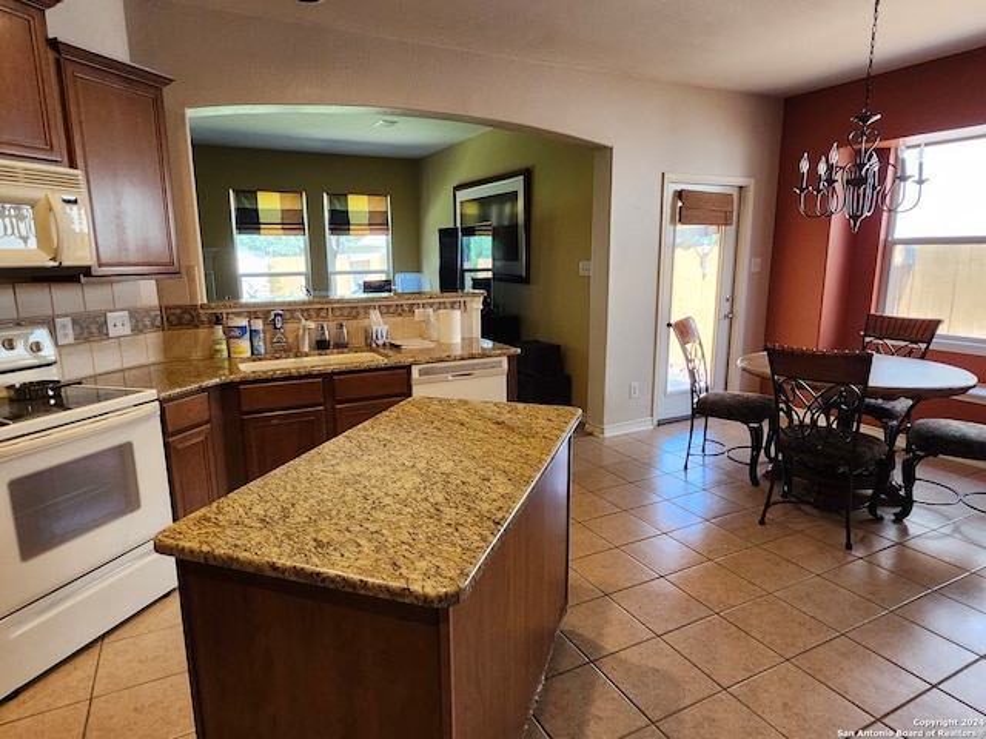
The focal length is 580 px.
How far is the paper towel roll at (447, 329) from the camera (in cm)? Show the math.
Opposite edges: (449, 309), (449, 344)
Physical size ≈ 22.1 cm
Size in the image = 344 − 309 = 35 px
Depth = focal length × physical size / size in the image = 580 × 22.1 / 35 = 366.2 cm
